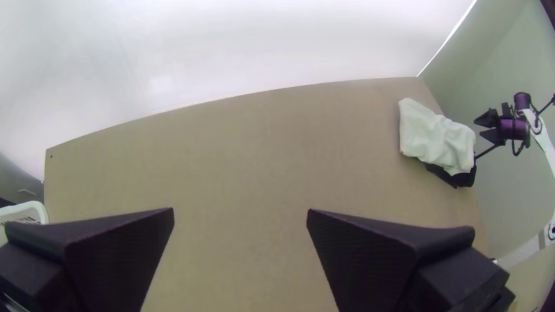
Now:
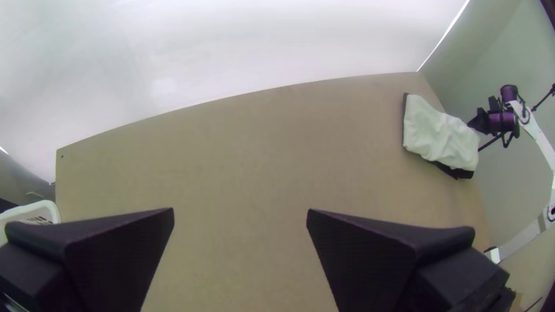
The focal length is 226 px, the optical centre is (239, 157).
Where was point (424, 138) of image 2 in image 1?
[421, 143]
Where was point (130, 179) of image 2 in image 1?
[121, 181]
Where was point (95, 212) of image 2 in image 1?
[85, 214]
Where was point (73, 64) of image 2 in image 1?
[66, 62]
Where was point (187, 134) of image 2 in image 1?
[180, 136]
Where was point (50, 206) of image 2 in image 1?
[37, 207]
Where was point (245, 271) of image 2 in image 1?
[236, 278]
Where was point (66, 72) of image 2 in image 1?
[59, 70]
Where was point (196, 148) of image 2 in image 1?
[188, 151]
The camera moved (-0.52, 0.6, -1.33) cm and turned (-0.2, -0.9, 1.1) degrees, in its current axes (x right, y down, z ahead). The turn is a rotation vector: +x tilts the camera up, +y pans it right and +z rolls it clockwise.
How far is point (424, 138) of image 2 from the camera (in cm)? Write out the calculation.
Same point in image 1: (421, 143)
Lens distortion: too large to triangulate
Depth by eye ≈ 44.2 cm
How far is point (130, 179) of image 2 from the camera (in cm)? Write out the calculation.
Same point in image 1: (121, 181)
Lens distortion: too large to triangulate
Depth by eye ≈ 42.2 cm
